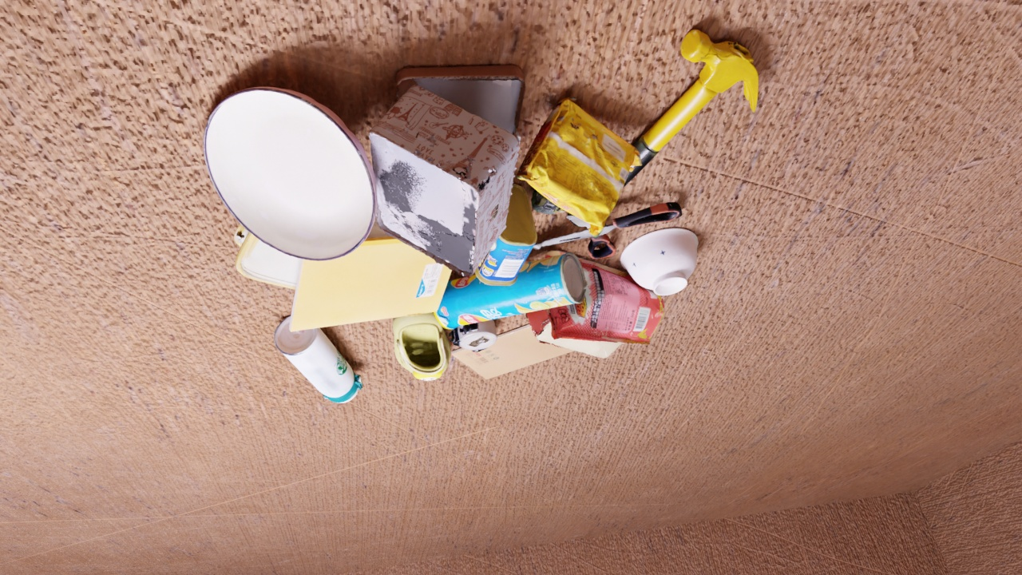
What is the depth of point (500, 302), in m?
0.977
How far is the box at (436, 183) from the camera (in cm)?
78.5
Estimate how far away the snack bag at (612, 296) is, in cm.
108.5
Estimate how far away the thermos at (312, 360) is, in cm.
116.3
